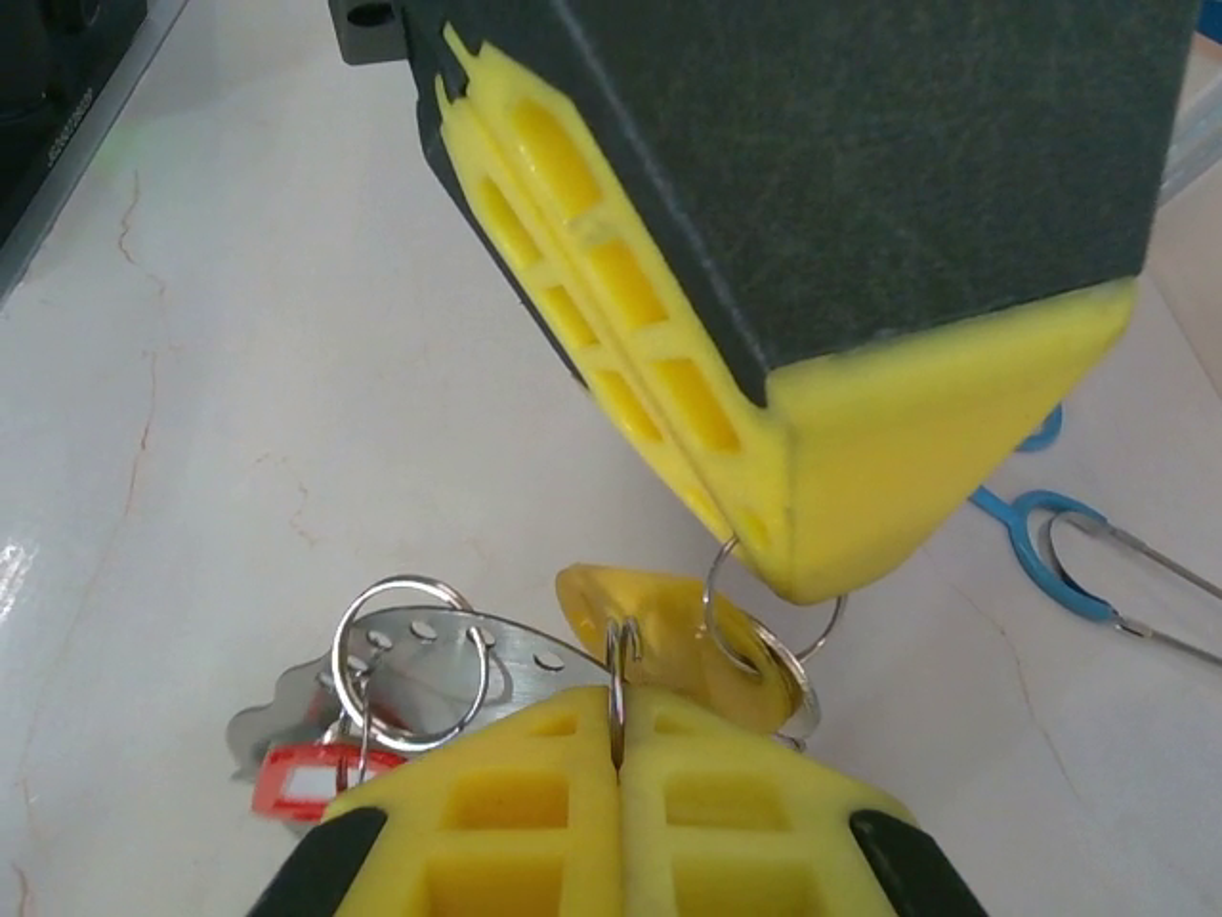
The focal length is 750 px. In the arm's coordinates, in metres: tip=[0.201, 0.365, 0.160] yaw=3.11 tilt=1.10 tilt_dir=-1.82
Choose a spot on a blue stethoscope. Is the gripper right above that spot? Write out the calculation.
Blue stethoscope: pixel (1051, 574)
Spot straight below the gripper: (618, 726)
Offset right in the picture ≈ 0.286 m
Offset up in the picture ≈ 0.133 m
Picture right, in the arm's axes = (cos(yaw), sin(yaw)) = (cos(3.11), sin(3.11)) = (-1.000, 0.032)
Picture up, in the arm's axes = (-sin(yaw), cos(yaw)) = (-0.032, -1.000)
Move = offset right × picture right + offset up × picture up = 0.286 × (-1.000, 0.032) + 0.133 × (-0.032, -1.000) = (-0.290, -0.124) m
Target = tip + move = (0.201, 0.365) + (-0.290, -0.124) = (-0.089, 0.241) m
Distance to move = √((-0.290)² + (-0.124)²) = 0.315 m
Lined up (within 0.02 m)? 0.315 ≥ 0.02, so no
